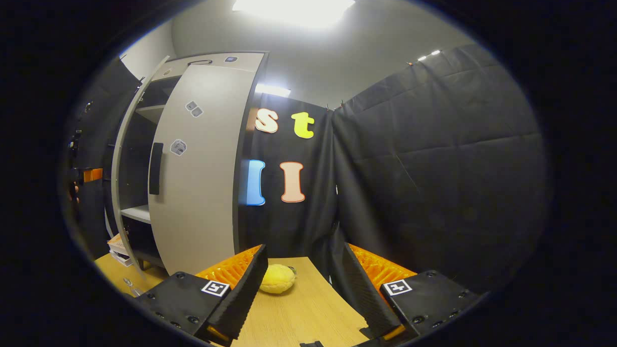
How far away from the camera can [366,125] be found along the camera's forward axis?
96.1 centimetres

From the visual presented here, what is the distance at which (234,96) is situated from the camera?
0.426 m

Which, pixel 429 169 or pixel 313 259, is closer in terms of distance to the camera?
pixel 429 169

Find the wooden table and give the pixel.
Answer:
(304, 316)

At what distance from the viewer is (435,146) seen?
52.6 cm

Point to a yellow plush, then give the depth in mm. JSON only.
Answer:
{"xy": [278, 279], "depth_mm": 500}

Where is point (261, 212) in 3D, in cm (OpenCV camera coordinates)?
(-30.4, 29.0, 97.9)

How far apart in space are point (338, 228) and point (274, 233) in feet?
1.506

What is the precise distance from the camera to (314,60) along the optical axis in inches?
61.91

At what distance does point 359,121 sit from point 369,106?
0.480ft

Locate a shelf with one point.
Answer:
(135, 212)

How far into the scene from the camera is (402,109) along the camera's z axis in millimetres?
695

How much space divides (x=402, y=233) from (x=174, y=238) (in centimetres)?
93.2

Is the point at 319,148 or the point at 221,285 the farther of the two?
the point at 319,148

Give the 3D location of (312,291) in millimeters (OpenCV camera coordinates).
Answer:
(22, 561, 498)

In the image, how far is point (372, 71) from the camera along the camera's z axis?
1.606 metres

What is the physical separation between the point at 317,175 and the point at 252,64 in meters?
0.930

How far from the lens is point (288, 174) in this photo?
1.108m

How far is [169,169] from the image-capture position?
335 mm
